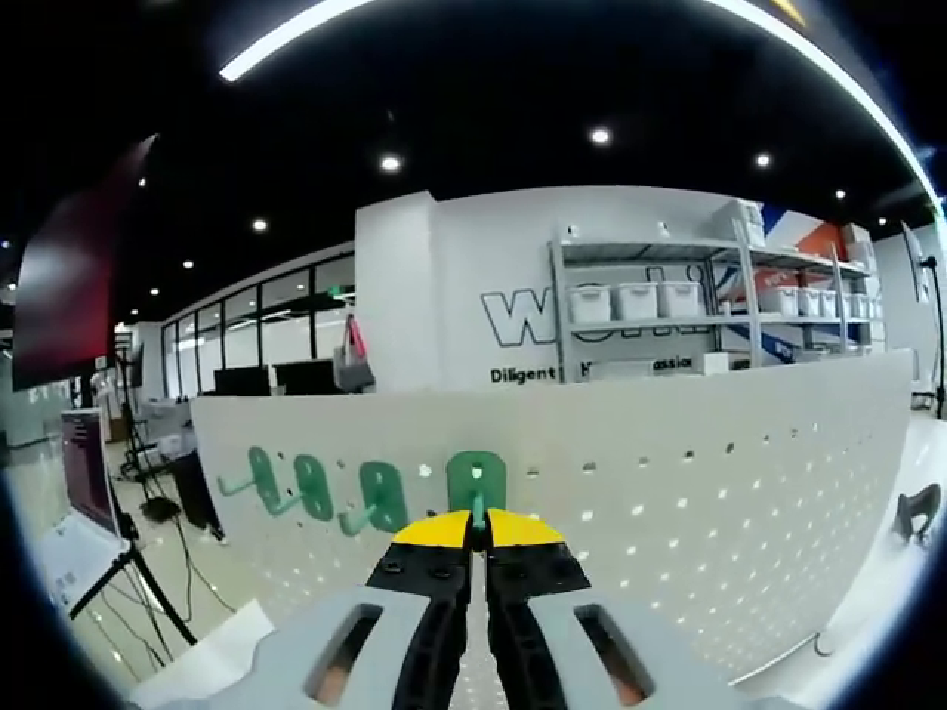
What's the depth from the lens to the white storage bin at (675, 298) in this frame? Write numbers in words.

One hundred seventy-five centimetres.

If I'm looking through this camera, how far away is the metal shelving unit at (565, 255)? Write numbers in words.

Two hundred eight centimetres.

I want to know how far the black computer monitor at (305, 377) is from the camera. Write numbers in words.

Three hundred eight centimetres.

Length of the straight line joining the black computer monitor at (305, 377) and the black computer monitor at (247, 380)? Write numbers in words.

Ninety-four centimetres.

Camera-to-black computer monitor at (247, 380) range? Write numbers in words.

Two hundred fifteen centimetres.

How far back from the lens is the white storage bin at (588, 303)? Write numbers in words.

One hundred ninety-one centimetres.

